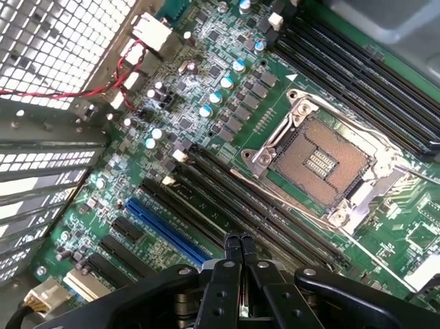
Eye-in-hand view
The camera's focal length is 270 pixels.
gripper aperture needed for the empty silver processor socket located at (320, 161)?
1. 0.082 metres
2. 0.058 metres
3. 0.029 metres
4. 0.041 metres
2. 0.058 metres
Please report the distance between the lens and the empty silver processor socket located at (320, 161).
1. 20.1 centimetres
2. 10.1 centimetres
1. 20.1 centimetres
